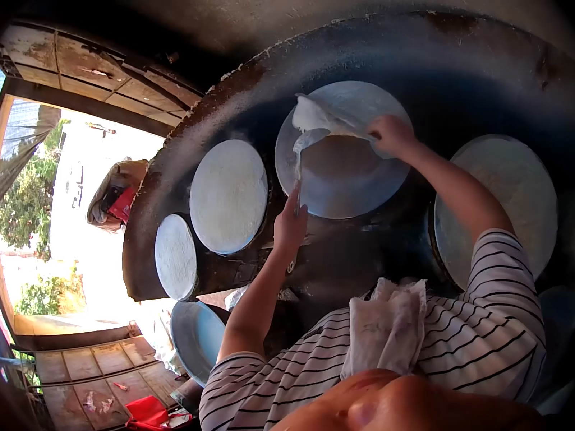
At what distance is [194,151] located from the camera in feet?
2.891

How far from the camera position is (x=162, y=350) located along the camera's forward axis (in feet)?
6.700

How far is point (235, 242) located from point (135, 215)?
2.160 ft

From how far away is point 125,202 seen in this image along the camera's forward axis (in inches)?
60.97

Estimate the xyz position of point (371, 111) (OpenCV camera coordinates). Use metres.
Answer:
(0.201, -0.248, 0.460)

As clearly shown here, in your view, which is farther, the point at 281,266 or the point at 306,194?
the point at 306,194

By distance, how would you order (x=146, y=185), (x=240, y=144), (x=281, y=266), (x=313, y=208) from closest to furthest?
(x=281, y=266), (x=313, y=208), (x=240, y=144), (x=146, y=185)

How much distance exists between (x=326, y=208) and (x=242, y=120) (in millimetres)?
508

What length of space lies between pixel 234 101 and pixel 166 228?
62.5cm

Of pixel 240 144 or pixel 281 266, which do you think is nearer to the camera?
pixel 281 266

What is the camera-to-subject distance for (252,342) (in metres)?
0.362

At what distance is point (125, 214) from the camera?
5.100ft

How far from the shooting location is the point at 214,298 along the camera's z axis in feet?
6.380

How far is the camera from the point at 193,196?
78.5 centimetres

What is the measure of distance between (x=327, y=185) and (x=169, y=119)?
5.131ft

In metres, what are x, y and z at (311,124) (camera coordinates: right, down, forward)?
(0.063, -0.239, 0.543)

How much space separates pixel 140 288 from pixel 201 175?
0.899m

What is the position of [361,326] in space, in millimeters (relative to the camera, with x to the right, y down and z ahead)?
(81, 123, 213)

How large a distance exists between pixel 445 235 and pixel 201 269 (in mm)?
794

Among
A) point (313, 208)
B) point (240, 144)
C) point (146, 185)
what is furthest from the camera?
point (146, 185)

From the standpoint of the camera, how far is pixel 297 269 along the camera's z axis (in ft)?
4.721

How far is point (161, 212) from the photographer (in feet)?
3.546

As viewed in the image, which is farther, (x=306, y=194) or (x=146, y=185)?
(x=146, y=185)
